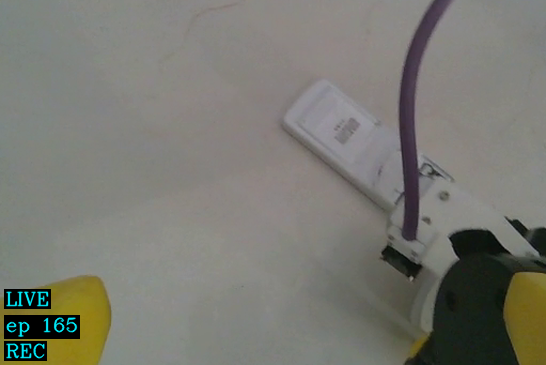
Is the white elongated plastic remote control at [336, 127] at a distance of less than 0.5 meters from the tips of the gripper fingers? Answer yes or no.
Yes
